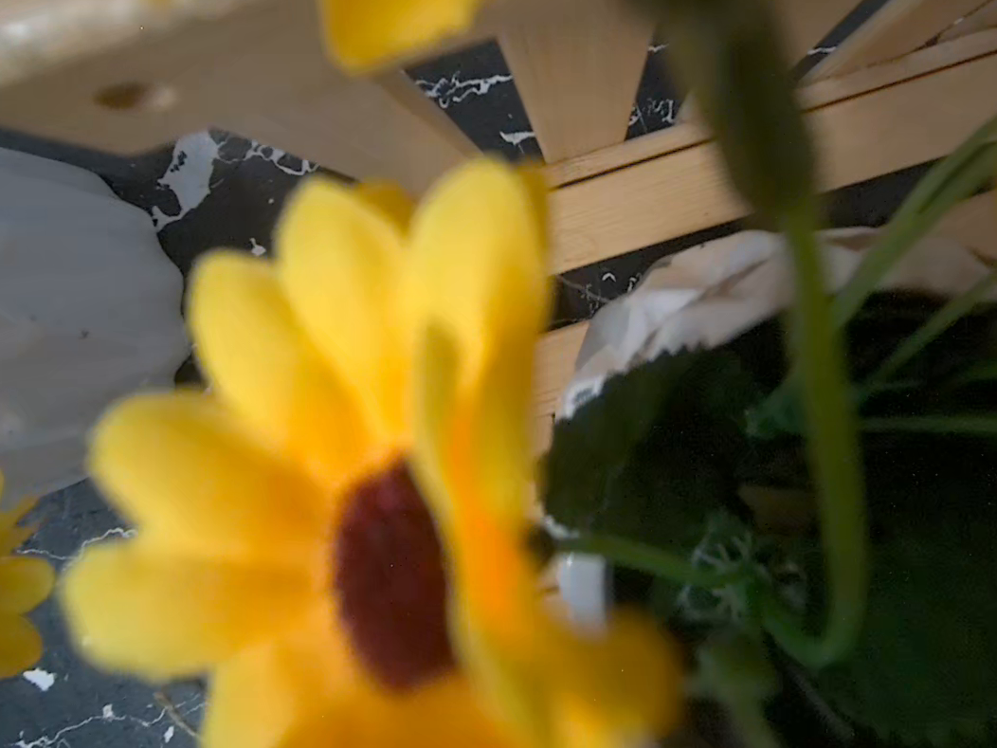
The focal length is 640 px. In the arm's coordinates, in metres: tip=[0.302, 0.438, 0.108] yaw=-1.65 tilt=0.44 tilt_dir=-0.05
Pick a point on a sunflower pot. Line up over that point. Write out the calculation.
Sunflower pot: pixel (21, 286)
Spot straight below the gripper: (575, 472)
Error right in the image ≈ -0.118 m
Error up in the image ≈ 0.050 m
Image right, in the arm's axes = (cos(yaw), sin(yaw)) = (cos(-1.65), sin(-1.65)) = (-0.079, -0.997)
Image up, in the arm's axes = (-sin(yaw), cos(yaw)) = (0.997, -0.079)
Move = error right · image right + error up · image up = -0.118 · (-0.079, -0.997) + 0.050 · (0.997, -0.079) = (0.059, 0.114) m
Target = tip + move = (0.302, 0.438) + (0.059, 0.114) = (0.361, 0.552) m
Distance to move = √(0.059² + 0.114²) = 0.128 m
Lined up already (within 0.02 m)? 0.128 ≥ 0.02, so no
